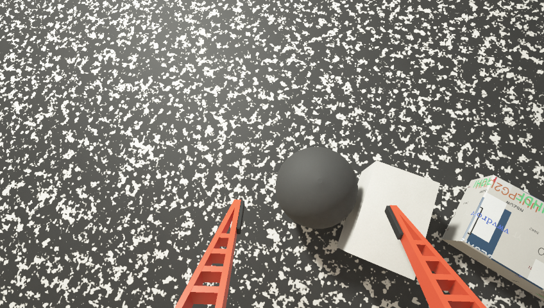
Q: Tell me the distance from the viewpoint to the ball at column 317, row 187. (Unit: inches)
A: It's 6.3 inches away.
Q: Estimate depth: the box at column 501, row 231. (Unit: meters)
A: Roughly 0.174 meters from the viewpoint.
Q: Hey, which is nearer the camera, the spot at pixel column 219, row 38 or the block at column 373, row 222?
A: Going with the block at column 373, row 222.
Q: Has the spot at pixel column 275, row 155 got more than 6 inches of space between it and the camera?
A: Yep.
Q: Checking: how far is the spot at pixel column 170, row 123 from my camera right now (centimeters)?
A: Somewhere near 24.0 centimeters.
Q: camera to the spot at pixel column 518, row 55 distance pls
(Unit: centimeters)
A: 23.1 centimeters from the camera.
